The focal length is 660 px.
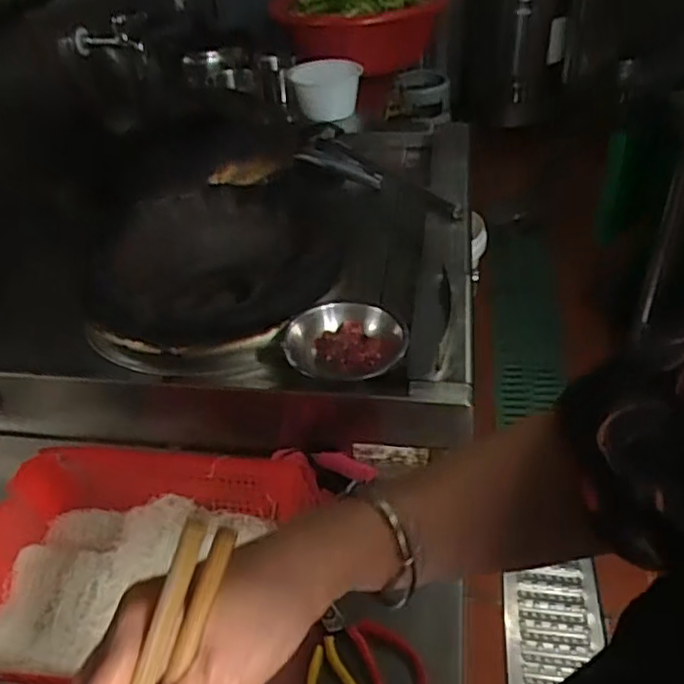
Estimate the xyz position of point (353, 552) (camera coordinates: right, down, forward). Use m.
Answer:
(0.005, 0.095, 0.299)

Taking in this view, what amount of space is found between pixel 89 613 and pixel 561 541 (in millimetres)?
505

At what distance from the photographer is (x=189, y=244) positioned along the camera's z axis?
3.978 ft

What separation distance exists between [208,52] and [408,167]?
595mm

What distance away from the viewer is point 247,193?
1203mm

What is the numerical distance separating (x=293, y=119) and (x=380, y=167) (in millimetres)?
245

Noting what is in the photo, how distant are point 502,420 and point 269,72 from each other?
1.207m

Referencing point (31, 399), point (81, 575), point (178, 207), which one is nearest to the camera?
point (81, 575)

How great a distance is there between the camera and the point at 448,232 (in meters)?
1.152

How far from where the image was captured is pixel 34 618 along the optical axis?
674 mm

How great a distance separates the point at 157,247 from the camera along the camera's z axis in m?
1.196

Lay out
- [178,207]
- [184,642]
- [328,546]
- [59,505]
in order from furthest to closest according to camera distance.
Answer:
1. [178,207]
2. [59,505]
3. [328,546]
4. [184,642]

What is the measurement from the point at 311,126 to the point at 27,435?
884 millimetres

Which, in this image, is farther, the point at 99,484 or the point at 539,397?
the point at 539,397

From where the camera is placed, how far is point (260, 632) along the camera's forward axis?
263 millimetres

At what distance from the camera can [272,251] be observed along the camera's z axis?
130.1 centimetres

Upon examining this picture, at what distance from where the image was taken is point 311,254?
137.8cm

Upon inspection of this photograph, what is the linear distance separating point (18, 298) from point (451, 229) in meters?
0.695

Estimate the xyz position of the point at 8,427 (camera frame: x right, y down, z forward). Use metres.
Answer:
(-0.479, 0.123, 0.949)

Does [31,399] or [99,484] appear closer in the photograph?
[99,484]

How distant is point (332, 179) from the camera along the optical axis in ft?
4.364

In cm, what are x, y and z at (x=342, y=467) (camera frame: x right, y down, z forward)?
(0.1, 16.0, 84.0)
